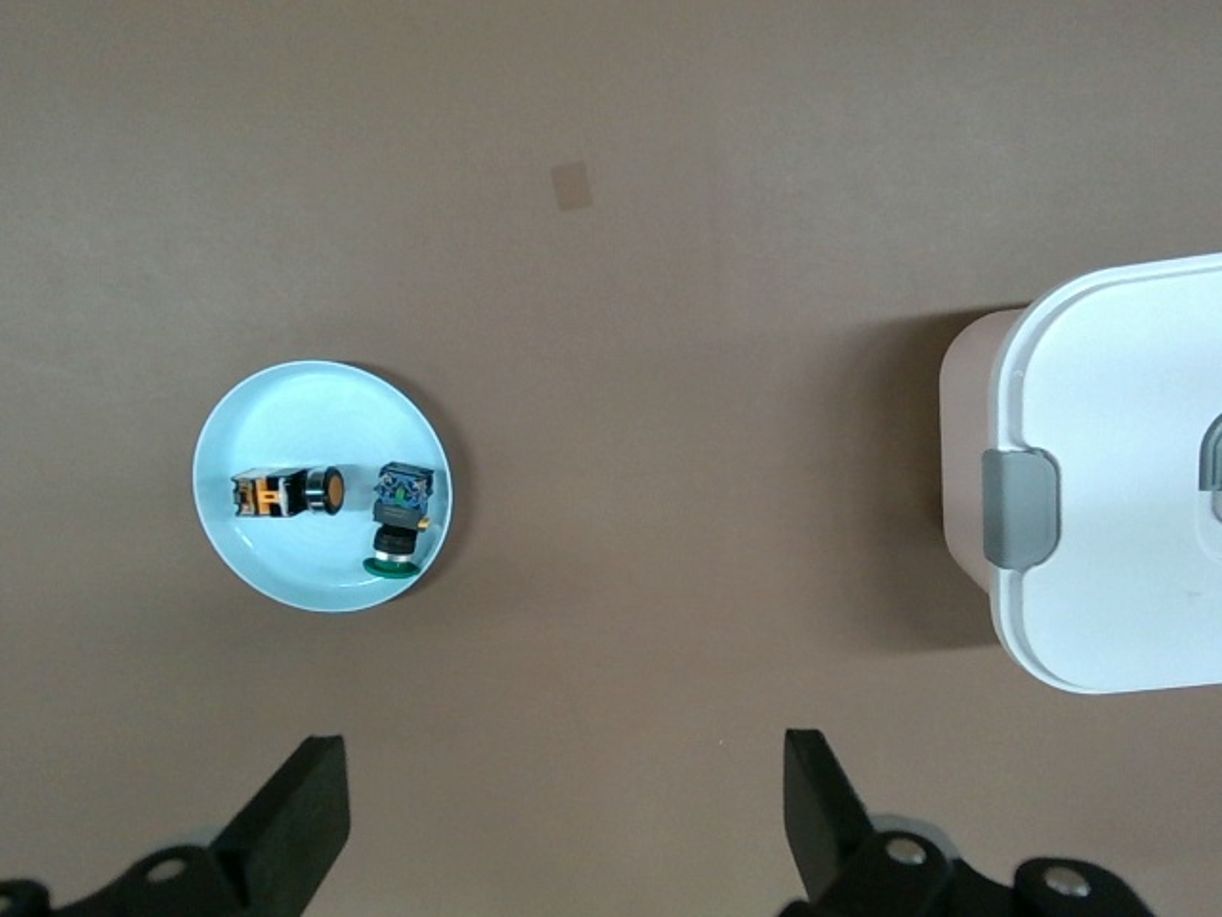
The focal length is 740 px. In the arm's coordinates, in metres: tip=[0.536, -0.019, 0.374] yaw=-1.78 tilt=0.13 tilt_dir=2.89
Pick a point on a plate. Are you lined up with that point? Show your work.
Plate: at (312, 411)
Spot straight below the gripper: (605, 439)
Offset right in the picture ≈ -0.211 m
Offset up in the picture ≈ 0.024 m
Picture right, in the arm's axes = (cos(yaw), sin(yaw)) = (cos(-1.78), sin(-1.78)) = (-0.208, -0.978)
Picture up, in the arm's axes = (-sin(yaw), cos(yaw)) = (0.978, -0.208)
Move = offset right × picture right + offset up × picture up = -0.211 × (-0.208, -0.978) + 0.024 × (0.978, -0.208) = (0.067, 0.201) m
New position = tip + move = (0.536, -0.019) + (0.067, 0.201) = (0.603, 0.182) m
Distance to move = √(0.067² + 0.201²) = 0.212 m
Lined up (within 0.02 m)? 0.212 ≥ 0.02, so no
